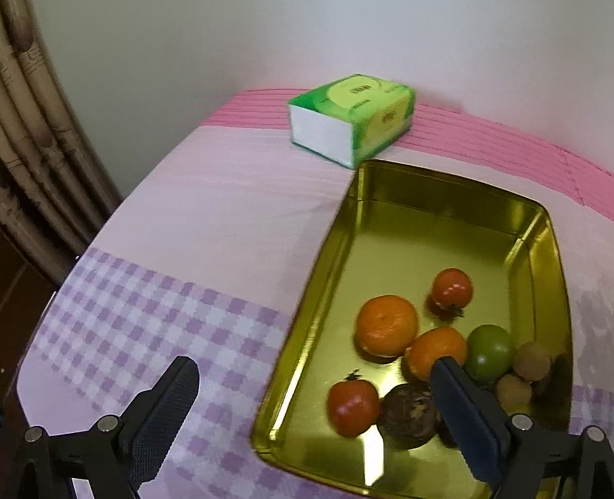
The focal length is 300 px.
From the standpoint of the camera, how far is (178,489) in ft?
0.451

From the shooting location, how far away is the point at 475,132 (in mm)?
362

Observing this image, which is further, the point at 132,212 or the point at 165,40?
the point at 165,40

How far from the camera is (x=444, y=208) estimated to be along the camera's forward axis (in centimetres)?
25.3

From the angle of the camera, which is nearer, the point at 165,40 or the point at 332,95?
the point at 332,95

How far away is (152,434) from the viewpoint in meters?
0.067

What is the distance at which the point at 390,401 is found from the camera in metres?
0.153

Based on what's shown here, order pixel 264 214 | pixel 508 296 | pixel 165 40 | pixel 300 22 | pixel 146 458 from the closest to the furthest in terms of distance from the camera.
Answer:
pixel 146 458 → pixel 508 296 → pixel 264 214 → pixel 300 22 → pixel 165 40

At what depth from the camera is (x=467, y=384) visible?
82mm

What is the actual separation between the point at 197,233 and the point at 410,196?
0.660 ft

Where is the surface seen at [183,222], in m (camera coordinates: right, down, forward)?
(-0.126, -0.029, 0.290)

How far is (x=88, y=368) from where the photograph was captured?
197 millimetres

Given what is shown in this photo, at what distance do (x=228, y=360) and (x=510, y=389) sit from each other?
188 mm

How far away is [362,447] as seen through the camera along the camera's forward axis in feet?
0.499

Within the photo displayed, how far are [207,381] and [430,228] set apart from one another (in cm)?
22.1

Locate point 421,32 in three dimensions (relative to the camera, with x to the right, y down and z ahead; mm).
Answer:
(160, -319, 332)

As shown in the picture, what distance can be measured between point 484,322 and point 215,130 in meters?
0.415

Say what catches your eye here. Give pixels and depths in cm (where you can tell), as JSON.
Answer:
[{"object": "gold tray", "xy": [414, 215], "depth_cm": 26.3}, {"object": "dark brown fruit", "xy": [407, 414], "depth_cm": 14.0}, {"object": "green tissue box", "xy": [356, 113], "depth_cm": 27.8}, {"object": "green fruit", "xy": [489, 351], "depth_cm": 15.2}, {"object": "curtain", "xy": [12, 104]}, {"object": "purple check band", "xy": [159, 313]}]
